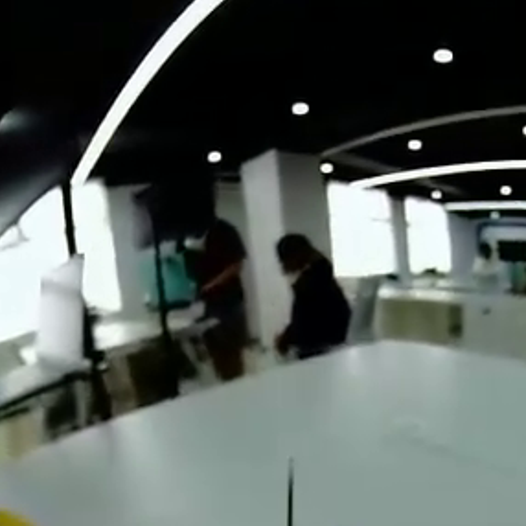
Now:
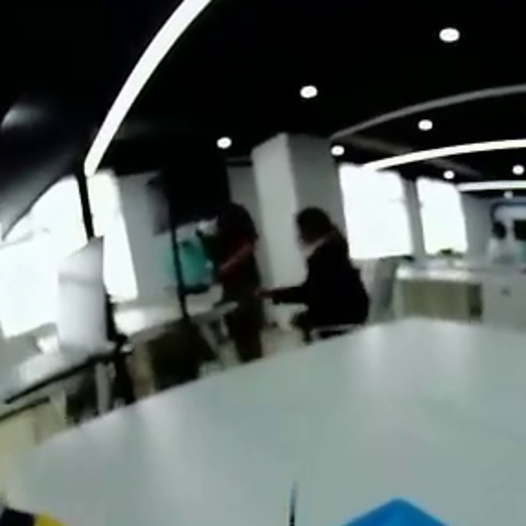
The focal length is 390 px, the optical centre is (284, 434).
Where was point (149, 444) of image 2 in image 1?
[126, 460]
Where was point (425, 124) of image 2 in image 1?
[415, 143]
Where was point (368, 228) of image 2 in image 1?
[354, 247]
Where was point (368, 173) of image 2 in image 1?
[356, 191]
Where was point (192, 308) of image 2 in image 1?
[173, 323]
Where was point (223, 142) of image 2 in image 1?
[213, 156]
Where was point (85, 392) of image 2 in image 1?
[64, 405]
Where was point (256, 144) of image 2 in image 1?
[245, 159]
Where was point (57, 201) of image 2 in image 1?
[43, 211]
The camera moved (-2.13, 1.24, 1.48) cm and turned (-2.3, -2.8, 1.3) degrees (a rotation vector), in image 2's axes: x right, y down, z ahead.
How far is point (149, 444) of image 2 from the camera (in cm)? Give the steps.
In image 1: (126, 460)
Lens distortion: too large to triangulate
Depth by eye ≈ 55.2 cm
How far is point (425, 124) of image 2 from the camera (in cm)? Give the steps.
In image 1: (415, 143)
Lens distortion: too large to triangulate
Depth by eye ≈ 308.9 cm
